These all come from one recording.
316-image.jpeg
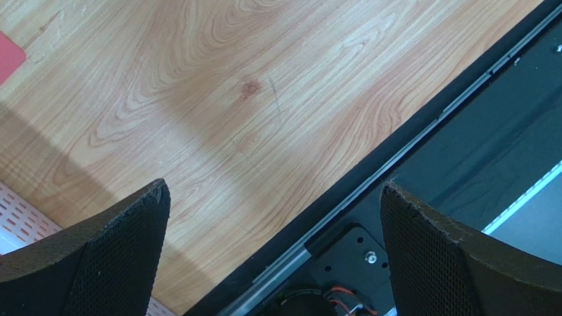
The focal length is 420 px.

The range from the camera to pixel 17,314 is 63 millimeters.
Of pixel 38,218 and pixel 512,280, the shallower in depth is pixel 512,280.
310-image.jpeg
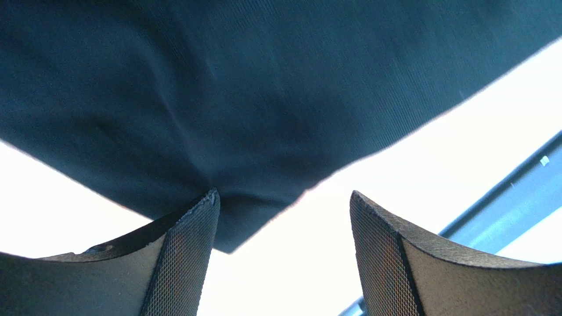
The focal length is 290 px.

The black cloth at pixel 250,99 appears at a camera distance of 130 millimeters.
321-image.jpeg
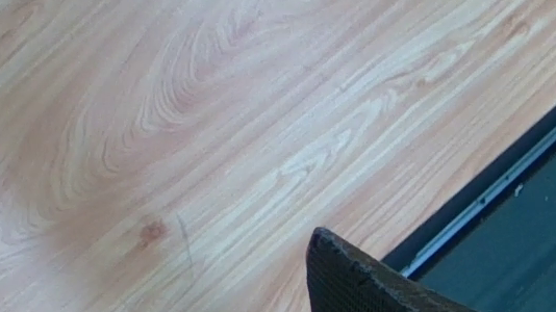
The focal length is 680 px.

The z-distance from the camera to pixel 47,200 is 361 millimeters.
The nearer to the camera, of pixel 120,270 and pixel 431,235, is pixel 120,270.
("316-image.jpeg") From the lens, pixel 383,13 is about 340 millimeters away.
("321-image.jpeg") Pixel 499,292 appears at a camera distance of 486 millimeters.
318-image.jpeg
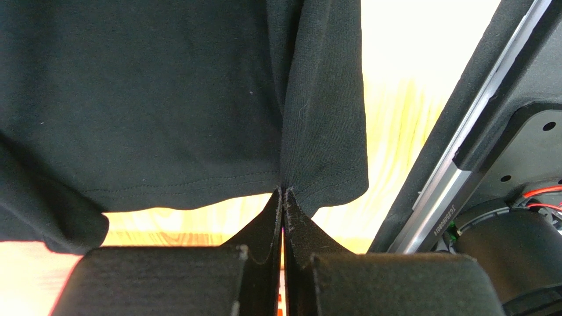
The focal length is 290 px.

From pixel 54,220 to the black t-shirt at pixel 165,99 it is 103 millimeters.
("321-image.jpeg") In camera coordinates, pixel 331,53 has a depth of 410 millimeters.
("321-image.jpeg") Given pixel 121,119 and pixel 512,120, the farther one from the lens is pixel 512,120.
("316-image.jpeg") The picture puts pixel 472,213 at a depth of 417 millimeters.
